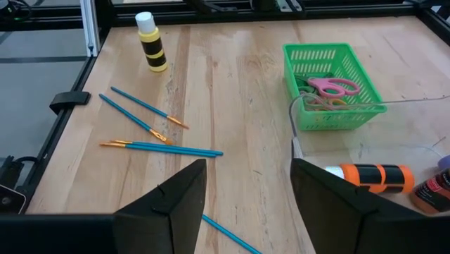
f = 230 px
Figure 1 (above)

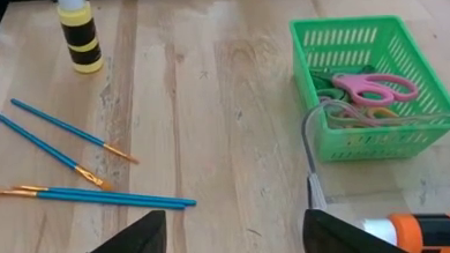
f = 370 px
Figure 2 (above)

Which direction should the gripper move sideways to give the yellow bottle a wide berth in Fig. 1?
Right

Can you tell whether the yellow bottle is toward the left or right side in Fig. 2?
Left

